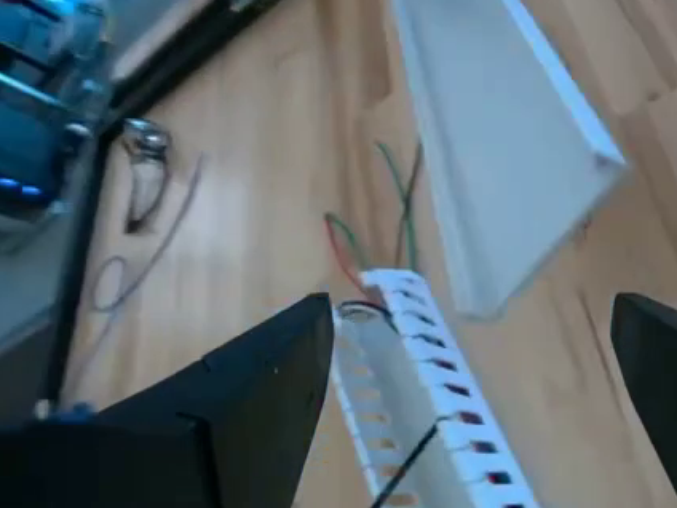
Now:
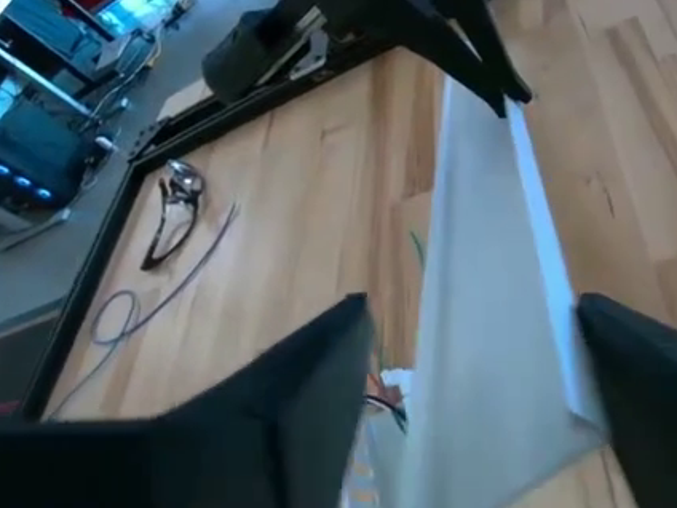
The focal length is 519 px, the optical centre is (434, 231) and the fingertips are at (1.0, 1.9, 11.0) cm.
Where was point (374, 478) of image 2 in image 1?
[373, 376]
